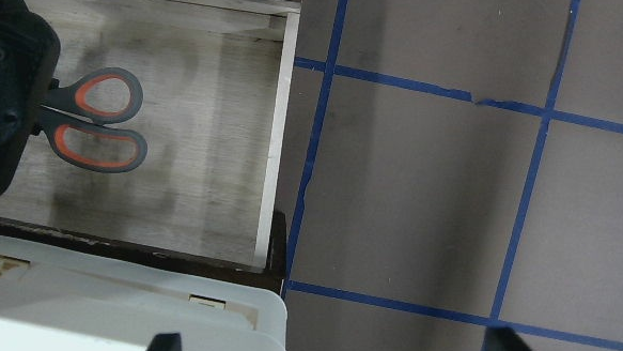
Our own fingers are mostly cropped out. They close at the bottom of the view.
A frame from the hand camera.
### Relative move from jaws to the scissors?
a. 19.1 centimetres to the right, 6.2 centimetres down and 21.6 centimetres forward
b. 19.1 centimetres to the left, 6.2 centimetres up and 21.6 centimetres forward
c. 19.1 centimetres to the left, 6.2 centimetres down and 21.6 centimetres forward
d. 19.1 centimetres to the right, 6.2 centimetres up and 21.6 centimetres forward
b.

